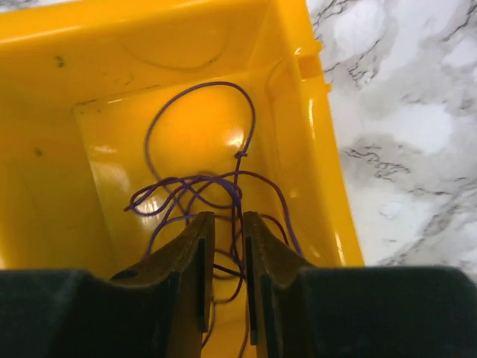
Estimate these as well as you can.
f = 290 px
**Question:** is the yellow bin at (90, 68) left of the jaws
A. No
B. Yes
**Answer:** B

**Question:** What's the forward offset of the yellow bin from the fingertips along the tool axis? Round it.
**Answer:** 3 centimeters

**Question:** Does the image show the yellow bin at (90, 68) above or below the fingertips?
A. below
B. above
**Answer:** B

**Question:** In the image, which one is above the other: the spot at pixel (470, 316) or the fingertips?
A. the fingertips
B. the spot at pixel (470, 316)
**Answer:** A

